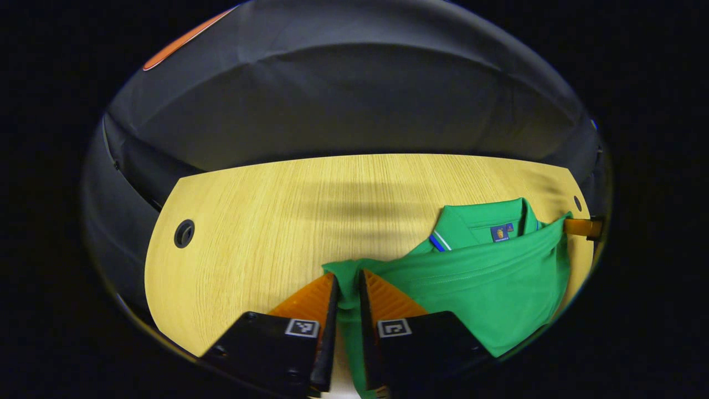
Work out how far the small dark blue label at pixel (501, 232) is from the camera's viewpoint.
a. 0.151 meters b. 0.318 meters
a.
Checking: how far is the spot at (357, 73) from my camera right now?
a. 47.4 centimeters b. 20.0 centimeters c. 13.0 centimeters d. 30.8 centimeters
c.
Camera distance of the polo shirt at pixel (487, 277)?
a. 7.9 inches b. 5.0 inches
b.
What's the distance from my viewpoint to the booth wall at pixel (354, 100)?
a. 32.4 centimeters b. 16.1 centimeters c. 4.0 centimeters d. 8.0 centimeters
b.
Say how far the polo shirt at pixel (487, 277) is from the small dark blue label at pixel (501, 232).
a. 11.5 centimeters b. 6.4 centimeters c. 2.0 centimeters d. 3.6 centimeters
b.
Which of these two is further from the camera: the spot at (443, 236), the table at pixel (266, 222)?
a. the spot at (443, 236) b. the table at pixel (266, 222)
b.
